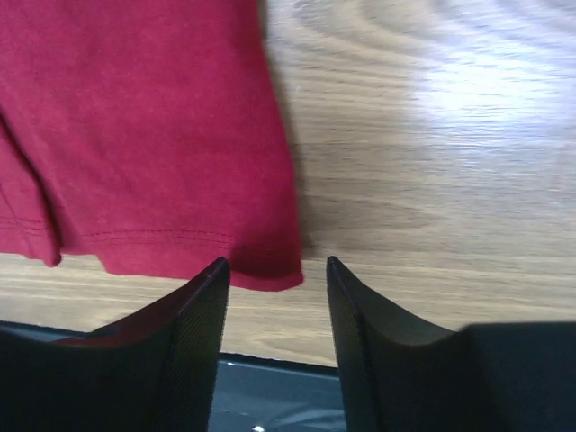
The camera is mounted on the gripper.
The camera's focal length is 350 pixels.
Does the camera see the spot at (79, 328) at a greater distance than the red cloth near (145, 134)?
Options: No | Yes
Yes
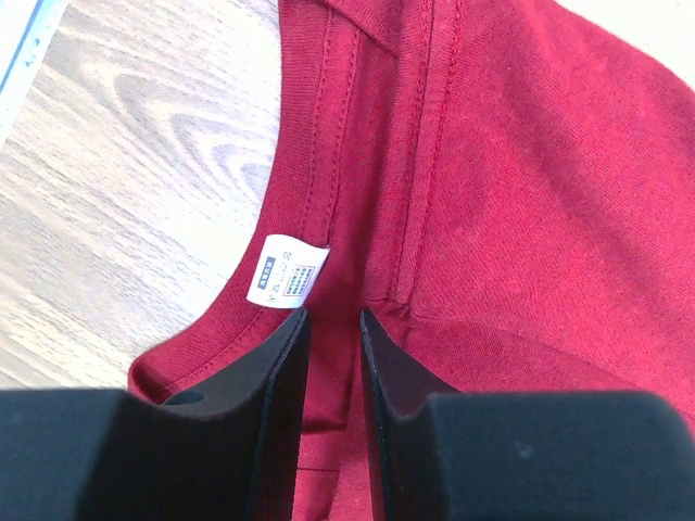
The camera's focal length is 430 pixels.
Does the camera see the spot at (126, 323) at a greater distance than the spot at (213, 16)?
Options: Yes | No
Yes
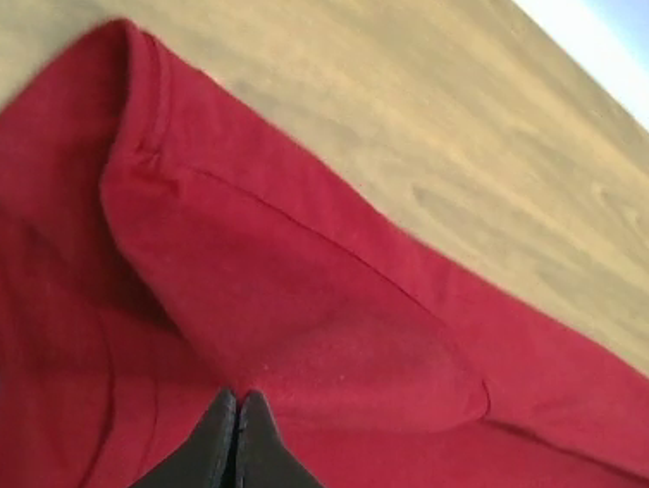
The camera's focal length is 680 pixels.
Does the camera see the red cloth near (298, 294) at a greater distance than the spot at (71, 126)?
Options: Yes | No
Yes
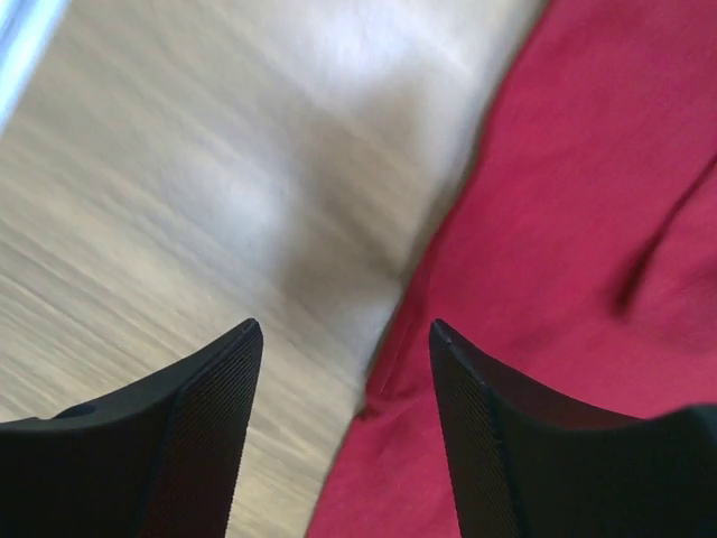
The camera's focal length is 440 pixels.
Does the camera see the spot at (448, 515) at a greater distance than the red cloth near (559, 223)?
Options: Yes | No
Yes
